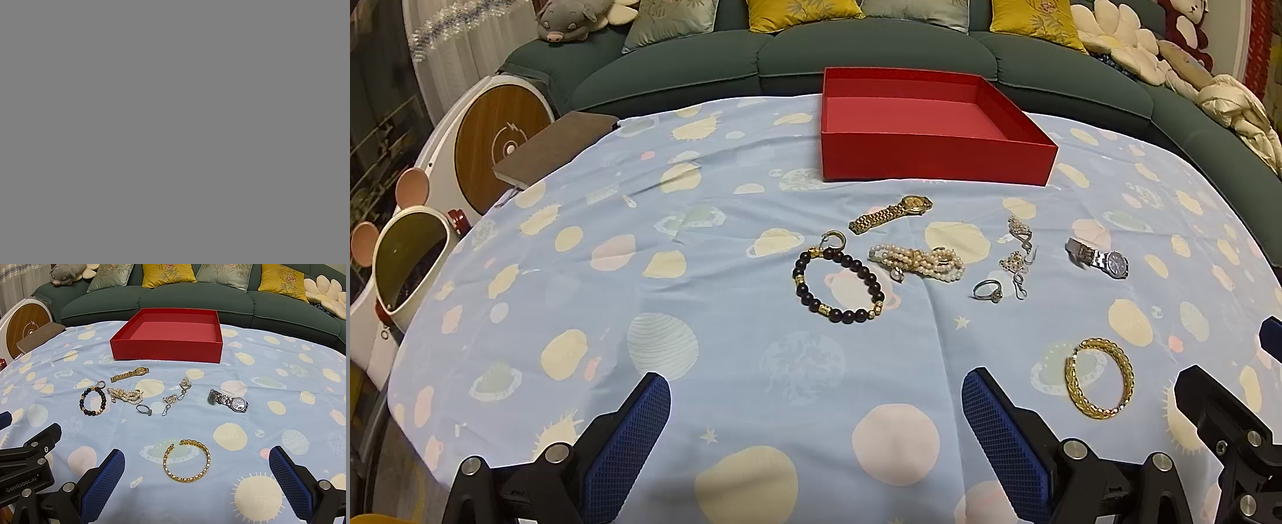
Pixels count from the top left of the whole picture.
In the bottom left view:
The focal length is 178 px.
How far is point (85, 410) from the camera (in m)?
0.252
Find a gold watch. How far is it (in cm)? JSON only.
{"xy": [130, 373], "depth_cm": 32.8}
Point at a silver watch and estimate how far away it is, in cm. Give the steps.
Pixel: (228, 401)
Edges: (208, 395), (247, 407)
Size in pixels = sqrt((247 - 208)^2 + (407 - 395)^2) = 41 px
True size: about 6.6 cm
Depth = focal length * true size / size in pixels = 178 * 6.6 / 41 = 28.7 cm
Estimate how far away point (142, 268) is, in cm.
119.6
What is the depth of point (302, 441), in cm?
22.7
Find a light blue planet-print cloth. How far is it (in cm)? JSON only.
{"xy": [282, 411], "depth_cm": 27.1}
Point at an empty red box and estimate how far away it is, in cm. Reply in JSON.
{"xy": [166, 348], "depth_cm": 34.2}
